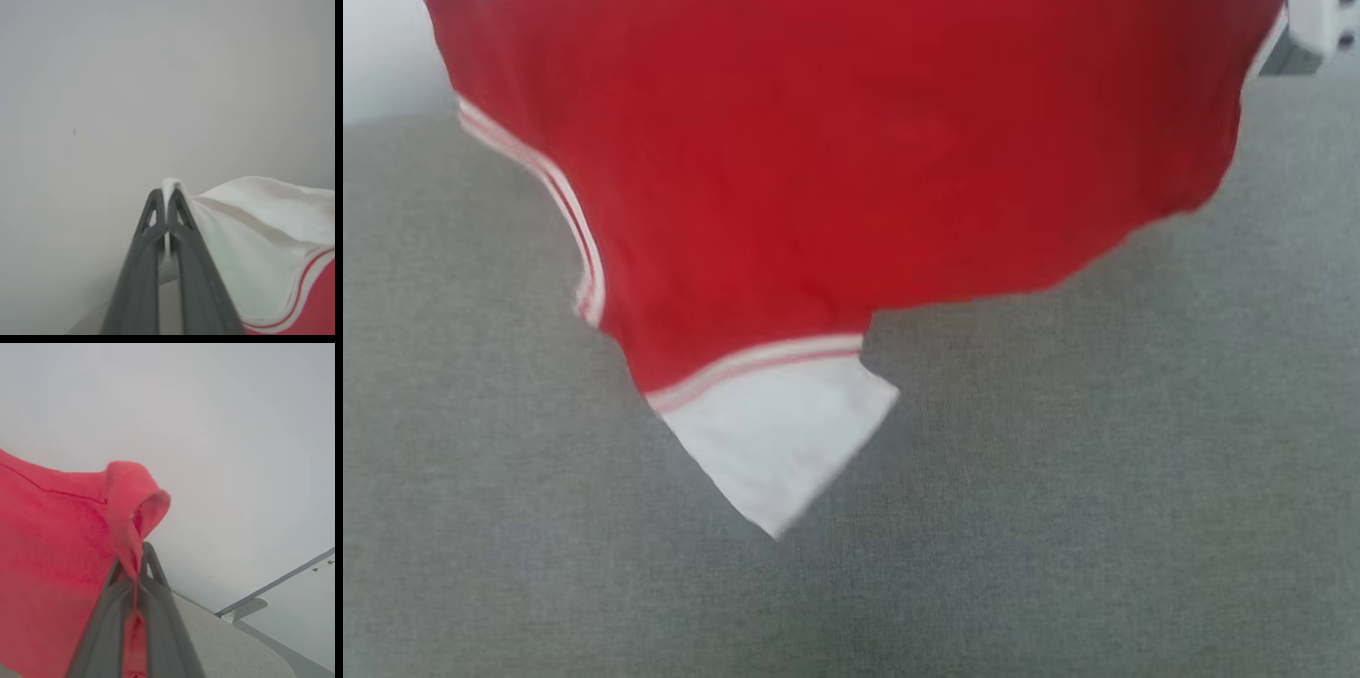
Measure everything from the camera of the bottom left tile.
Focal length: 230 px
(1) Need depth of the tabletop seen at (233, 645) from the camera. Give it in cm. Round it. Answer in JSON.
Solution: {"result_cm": 45}
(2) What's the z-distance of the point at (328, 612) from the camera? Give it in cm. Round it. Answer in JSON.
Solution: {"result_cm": 67}
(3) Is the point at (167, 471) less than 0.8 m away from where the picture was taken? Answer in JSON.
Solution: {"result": true}
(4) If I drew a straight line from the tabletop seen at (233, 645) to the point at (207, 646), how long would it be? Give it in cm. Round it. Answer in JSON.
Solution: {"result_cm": 6}
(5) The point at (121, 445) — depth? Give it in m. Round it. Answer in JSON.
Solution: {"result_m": 0.41}
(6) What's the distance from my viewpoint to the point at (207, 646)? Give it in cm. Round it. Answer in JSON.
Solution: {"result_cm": 42}
